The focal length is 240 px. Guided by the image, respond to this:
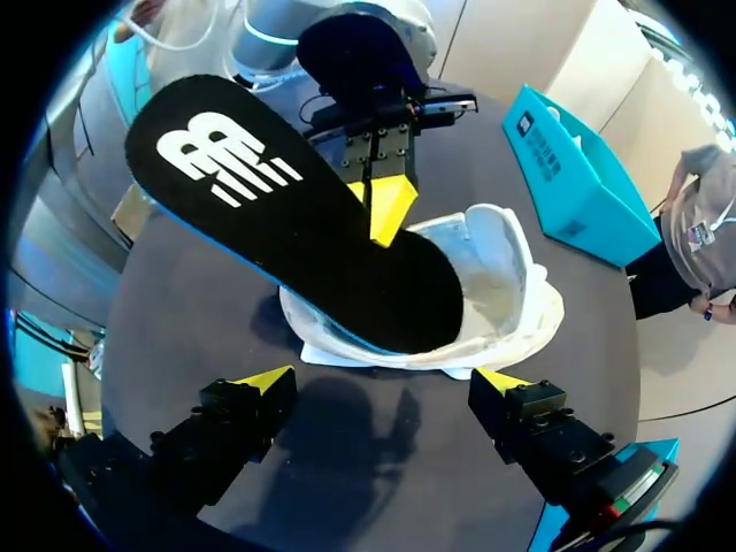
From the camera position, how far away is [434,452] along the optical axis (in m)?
0.194

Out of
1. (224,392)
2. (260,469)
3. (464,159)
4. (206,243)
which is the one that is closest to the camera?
(224,392)

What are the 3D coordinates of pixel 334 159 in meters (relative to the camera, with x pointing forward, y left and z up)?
(0.317, 0.073, 0.181)

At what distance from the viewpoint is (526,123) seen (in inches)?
14.39

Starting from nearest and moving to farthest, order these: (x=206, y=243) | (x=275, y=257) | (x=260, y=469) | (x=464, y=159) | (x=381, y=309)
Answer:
(x=275, y=257), (x=381, y=309), (x=260, y=469), (x=206, y=243), (x=464, y=159)

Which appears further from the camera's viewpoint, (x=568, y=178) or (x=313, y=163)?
(x=568, y=178)

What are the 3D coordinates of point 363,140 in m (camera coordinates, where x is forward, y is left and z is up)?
(0.141, 0.013, 0.094)

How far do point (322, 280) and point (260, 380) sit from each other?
0.166 ft

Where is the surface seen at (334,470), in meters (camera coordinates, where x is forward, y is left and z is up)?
(0.174, 0.047, -0.177)

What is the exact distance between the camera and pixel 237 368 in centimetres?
19.6

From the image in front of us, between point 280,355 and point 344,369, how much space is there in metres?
0.064

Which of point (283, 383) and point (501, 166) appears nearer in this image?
point (283, 383)

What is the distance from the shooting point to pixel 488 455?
0.197 meters

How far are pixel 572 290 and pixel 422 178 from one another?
0.295m

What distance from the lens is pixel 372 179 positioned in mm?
127

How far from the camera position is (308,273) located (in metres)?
0.096

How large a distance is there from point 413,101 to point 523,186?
1.155 ft

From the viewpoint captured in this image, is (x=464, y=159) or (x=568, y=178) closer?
(x=568, y=178)

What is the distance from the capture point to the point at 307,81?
0.436 metres

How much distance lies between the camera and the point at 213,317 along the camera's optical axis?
0.687 feet

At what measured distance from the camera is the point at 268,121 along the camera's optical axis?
0.070 m

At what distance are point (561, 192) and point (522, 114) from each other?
246mm

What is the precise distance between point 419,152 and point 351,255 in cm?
32.3
